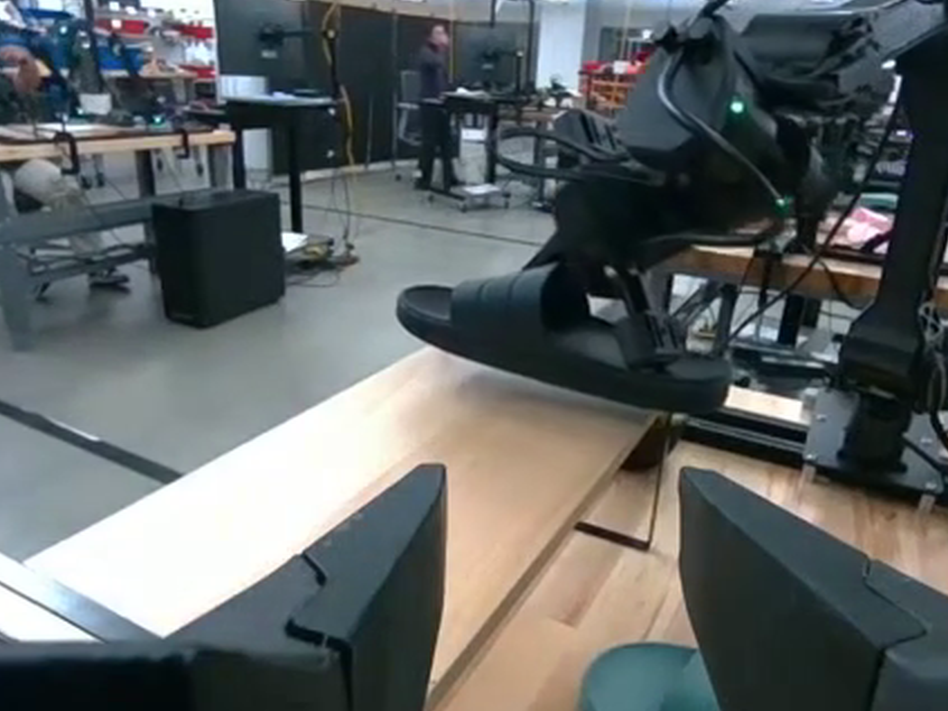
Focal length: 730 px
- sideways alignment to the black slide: left 0.007 m
